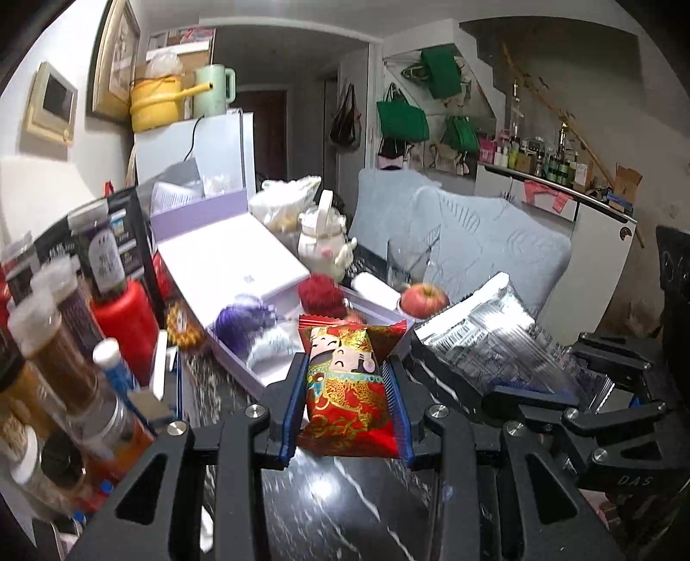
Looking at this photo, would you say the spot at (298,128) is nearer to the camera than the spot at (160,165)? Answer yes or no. no
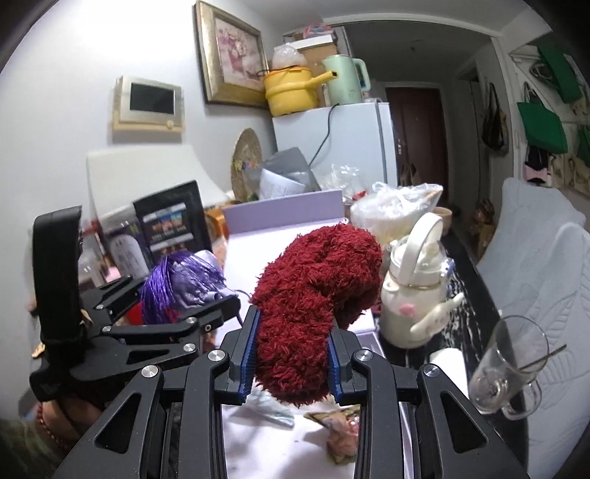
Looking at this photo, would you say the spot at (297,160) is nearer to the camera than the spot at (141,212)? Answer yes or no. no
